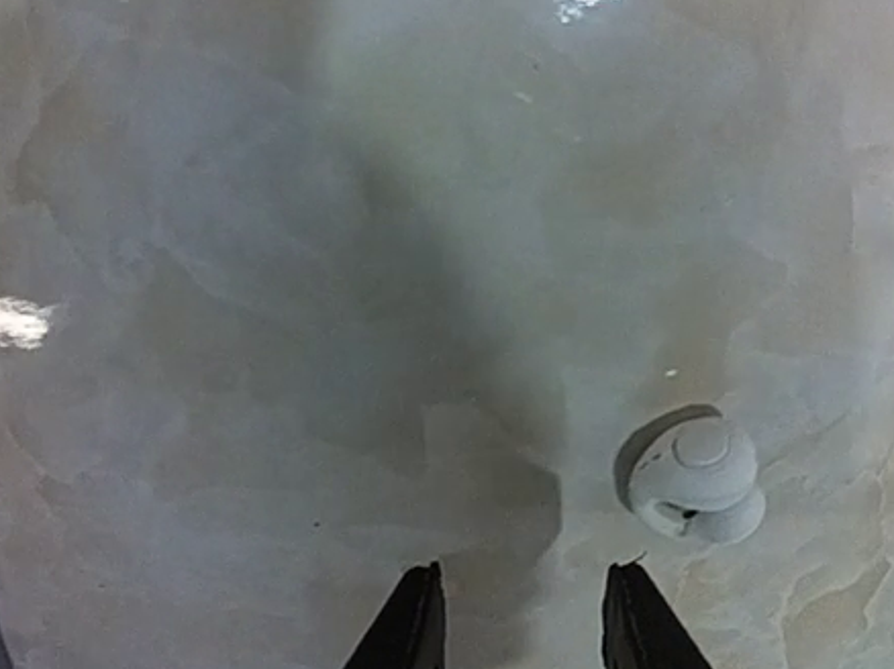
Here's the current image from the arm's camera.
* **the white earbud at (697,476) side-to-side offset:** Right 3.0 cm
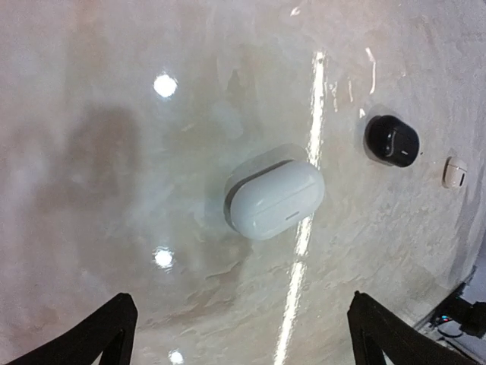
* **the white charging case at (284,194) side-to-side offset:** Right 2.5 cm
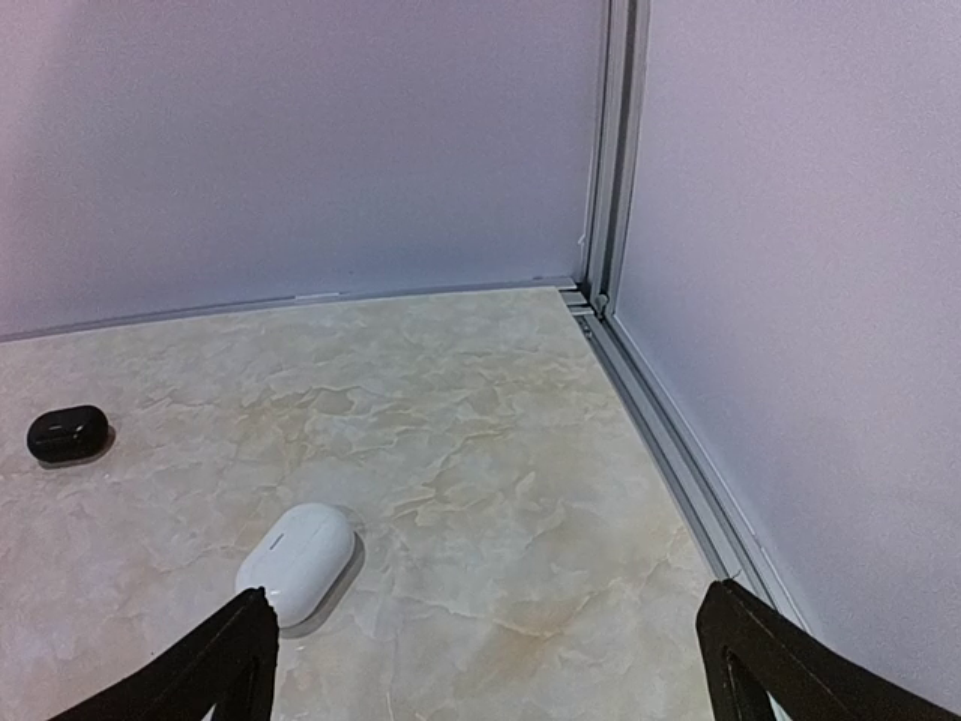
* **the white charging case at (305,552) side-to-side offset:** Left 7.9 cm
